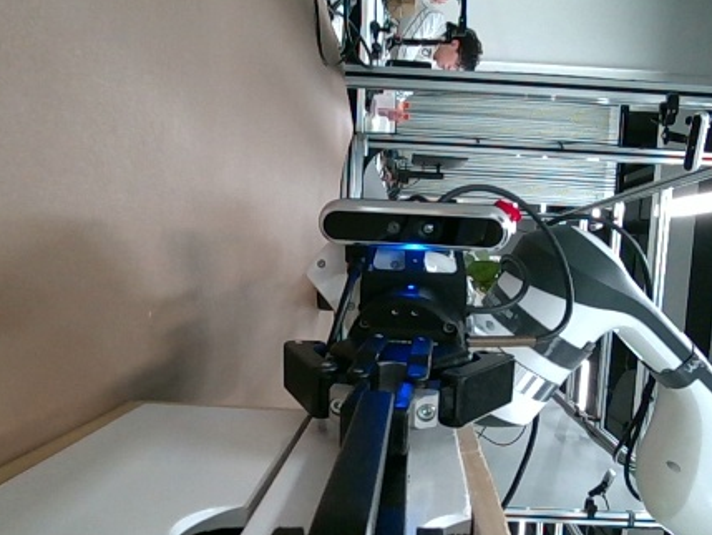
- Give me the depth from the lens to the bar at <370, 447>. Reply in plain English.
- Maybe 18.2cm.
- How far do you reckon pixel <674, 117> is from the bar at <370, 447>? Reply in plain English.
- The distance is about 136.8cm.
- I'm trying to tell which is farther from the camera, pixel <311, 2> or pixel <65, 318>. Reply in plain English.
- Looks like pixel <311, 2>.
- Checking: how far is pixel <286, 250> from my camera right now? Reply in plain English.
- Its depth is about 86.1cm.
